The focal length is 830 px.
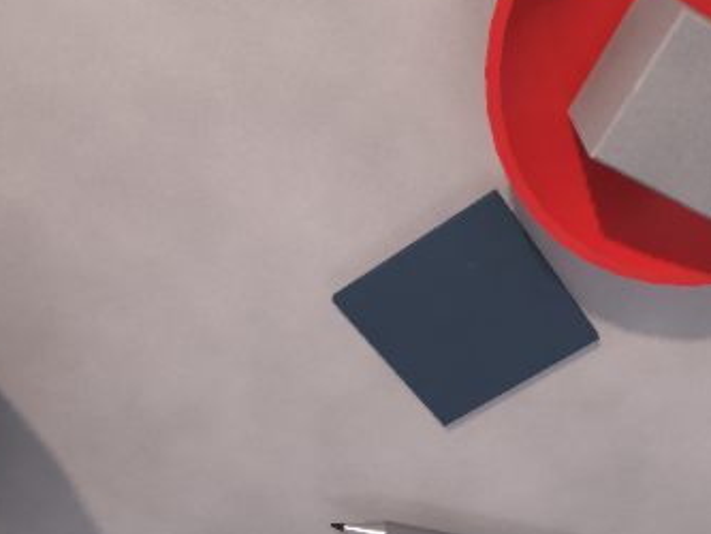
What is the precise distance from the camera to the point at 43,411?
0.247 meters

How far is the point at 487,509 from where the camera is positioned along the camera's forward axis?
0.255 m

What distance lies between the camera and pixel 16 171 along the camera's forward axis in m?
0.214

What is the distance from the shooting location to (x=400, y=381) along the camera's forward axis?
235 mm

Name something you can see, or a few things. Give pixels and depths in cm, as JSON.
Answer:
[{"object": "tile", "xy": [466, 310], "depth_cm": 21.9}, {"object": "cube", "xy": [684, 103], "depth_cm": 15.6}]

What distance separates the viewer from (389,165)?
0.206 meters

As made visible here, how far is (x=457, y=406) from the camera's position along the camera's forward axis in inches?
9.19

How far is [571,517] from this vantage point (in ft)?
0.836

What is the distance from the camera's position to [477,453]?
0.804 ft

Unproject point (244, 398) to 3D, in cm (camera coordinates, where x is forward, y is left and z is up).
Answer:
(24.1, 3.2, -3.8)

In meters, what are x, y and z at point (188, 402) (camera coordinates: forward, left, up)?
(0.243, 0.047, -0.039)
